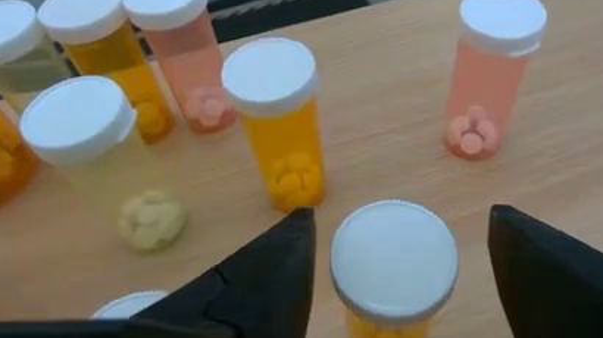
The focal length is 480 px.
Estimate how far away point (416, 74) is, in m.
0.222
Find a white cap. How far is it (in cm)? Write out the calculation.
Location: (393, 252)
Endpoints: (331, 263), (458, 263)
Size in the image = 458 - 331 = 127 px
Actual size: about 2.6 cm
Depth = focal length * actual size / size in the image = 480 * 2.6 / 127 = 9.8 cm
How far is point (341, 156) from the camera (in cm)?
19.3
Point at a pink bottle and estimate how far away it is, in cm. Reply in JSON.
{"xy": [502, 13], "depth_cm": 14.9}
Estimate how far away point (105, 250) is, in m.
0.169
